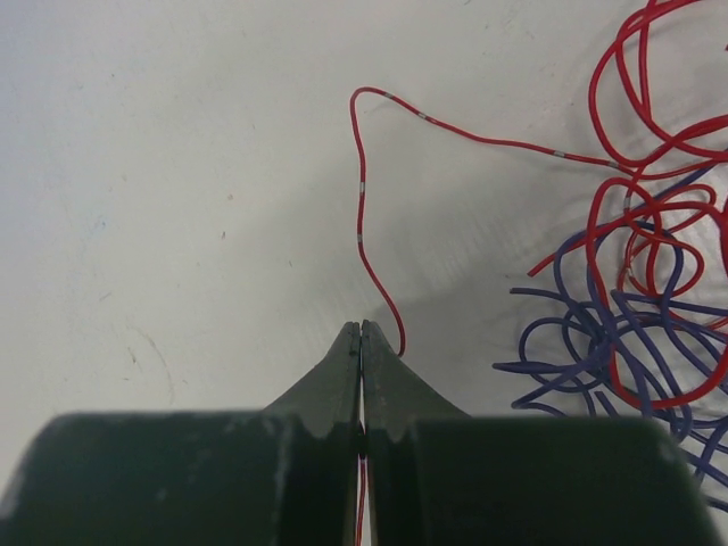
the surface at (340, 299) z-depth - 172 mm.
direct distance the surface at (373, 107)–the surface at (340, 299) - 73 mm.
the surface at (373, 107) range from camera - 162 mm.
farther item, the surface at (81, 298) vs the surface at (545, 300) - The surface at (81, 298).
camera range to the surface at (435, 57) - 151 mm.
camera-to-surface at (522, 377) distance - 147 mm.
the surface at (457, 371) distance to camera - 156 mm.
